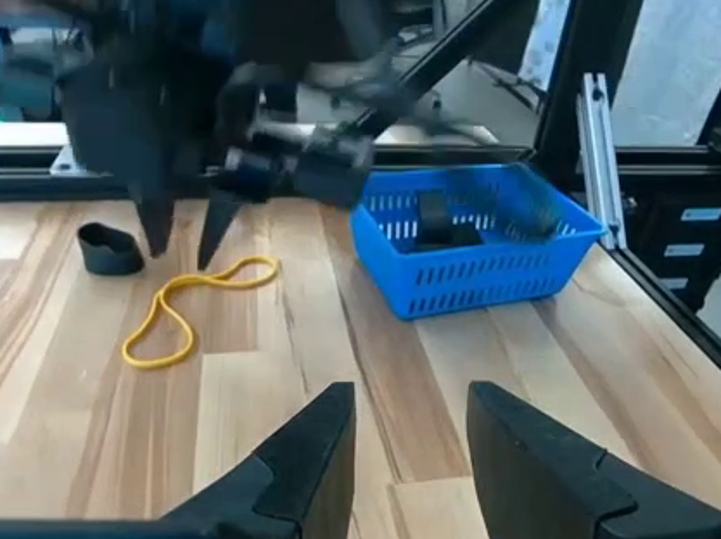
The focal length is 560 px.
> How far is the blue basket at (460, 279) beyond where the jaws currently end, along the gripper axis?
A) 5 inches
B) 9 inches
B
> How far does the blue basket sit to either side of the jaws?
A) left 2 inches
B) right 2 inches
B
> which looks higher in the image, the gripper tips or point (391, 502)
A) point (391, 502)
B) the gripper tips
B
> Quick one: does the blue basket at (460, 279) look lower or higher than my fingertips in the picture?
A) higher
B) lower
A
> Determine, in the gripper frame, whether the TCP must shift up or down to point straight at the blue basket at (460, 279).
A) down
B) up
A
